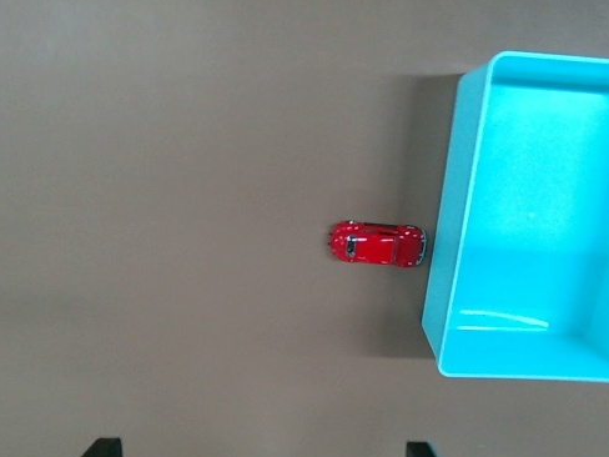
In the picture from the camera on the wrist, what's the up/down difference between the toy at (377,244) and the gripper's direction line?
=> up by 5.3 cm
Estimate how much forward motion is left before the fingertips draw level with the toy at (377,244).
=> 36.8 cm
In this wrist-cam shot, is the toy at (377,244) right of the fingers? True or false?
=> true
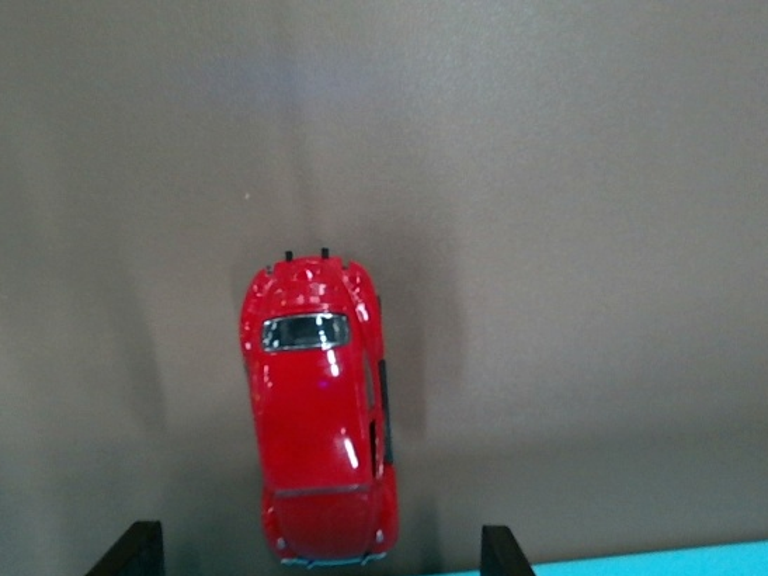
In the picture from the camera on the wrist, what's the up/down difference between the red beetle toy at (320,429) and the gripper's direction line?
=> up by 3.9 cm
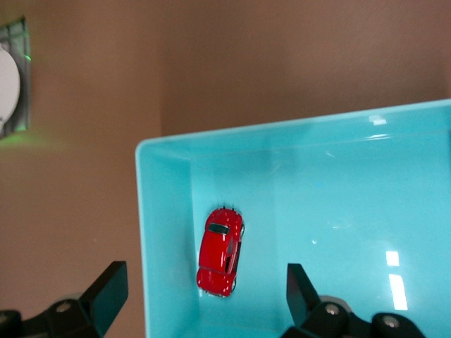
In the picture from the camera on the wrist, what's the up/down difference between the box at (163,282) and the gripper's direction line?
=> down by 6.7 cm
